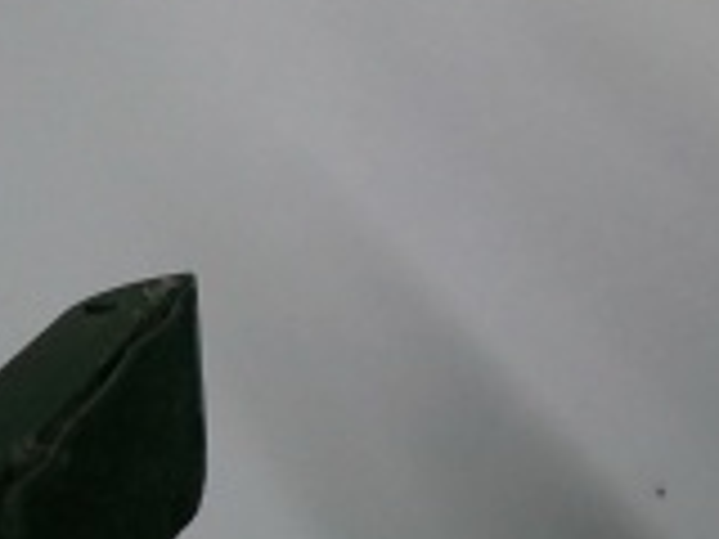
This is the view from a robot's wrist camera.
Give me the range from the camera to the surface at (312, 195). I'd say 185 mm.
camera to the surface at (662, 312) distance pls 162 mm or so.
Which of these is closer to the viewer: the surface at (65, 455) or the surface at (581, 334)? The closer one is the surface at (65, 455).
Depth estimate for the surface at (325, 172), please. Close to 187 mm.
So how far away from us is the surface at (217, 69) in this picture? I'd say 201 mm.
